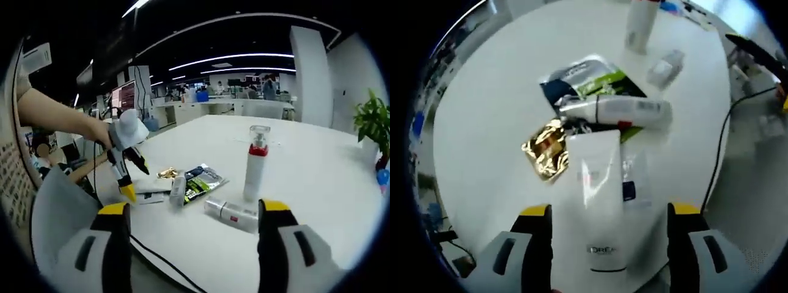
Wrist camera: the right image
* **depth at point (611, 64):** 182 mm
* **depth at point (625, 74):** 180 mm
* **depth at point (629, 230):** 132 mm
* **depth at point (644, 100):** 129 mm
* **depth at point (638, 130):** 157 mm
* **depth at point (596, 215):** 114 mm
